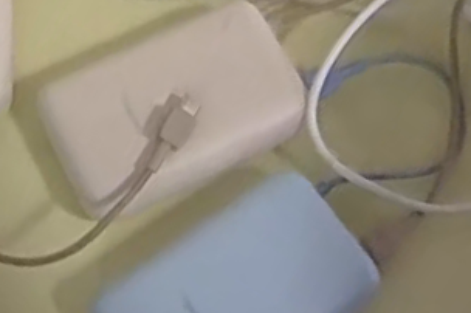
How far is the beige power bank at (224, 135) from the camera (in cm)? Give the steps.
Endpoints: (60, 164), (287, 59)
True size ≈ 10.3 cm
Size in the image = √((287 − 60)² + (164 − 59)²) = 250 px
Focal length ≈ 890 px
Depth = focal length × true size / size in the image = 890 × 10.3 / 250 = 36.7 cm
